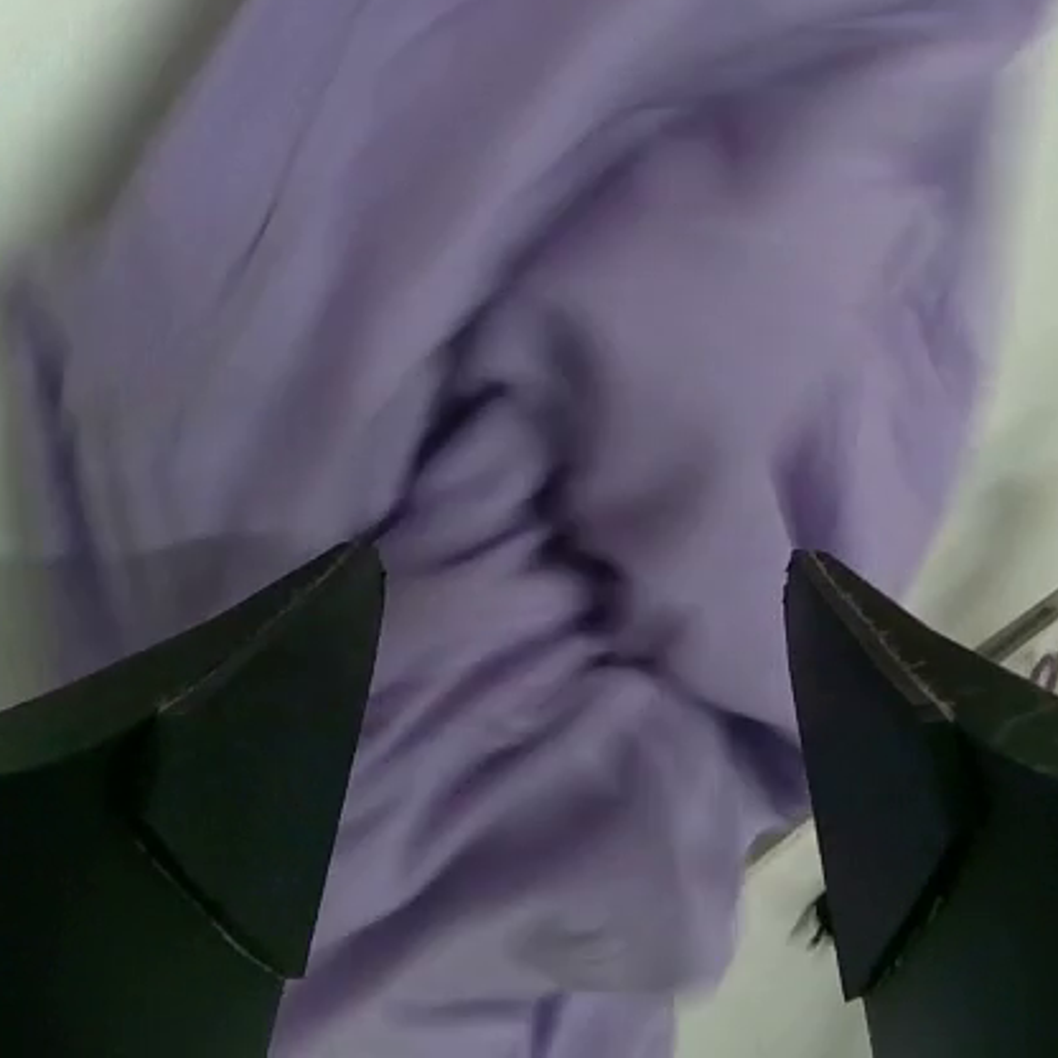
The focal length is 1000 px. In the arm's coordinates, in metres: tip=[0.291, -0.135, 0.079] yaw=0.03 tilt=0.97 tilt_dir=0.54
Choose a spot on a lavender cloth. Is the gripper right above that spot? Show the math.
Lavender cloth: at (545, 258)
Where the gripper would land: (357, 468)
Offset right in the image: about 0.043 m
Offset up in the image: about 0.031 m
Image right, in the arm's axes = (cos(yaw), sin(yaw)) = (cos(0.03), sin(0.03)) = (1.000, 0.030)
Image up, in the arm's axes = (-sin(yaw), cos(yaw)) = (-0.030, 1.000)
Move = offset right * image right + offset up * image up = 0.043 * (1.000, 0.030) + 0.031 * (-0.030, 1.000) = (0.042, 0.032) m
Goal = tip + move = (0.291, -0.135) + (0.042, 0.032) = (0.333, -0.103) m
Length of the move = sqrt(0.042^2 + 0.032^2) = 0.053 m
Lined up (within 0.02 m)? 0.053 >= 0.02, so no
